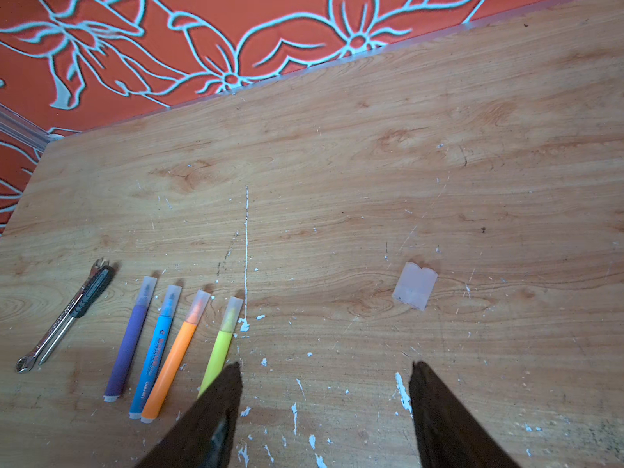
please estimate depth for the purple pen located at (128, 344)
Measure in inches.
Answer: 13.2 inches
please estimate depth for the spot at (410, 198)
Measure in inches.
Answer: 11.3 inches
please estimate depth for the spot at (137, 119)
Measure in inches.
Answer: 21.0 inches
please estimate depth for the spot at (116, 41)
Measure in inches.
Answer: 17.2 inches
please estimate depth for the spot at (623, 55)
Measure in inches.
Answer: 10.2 inches
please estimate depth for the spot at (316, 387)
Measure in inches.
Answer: 10.0 inches
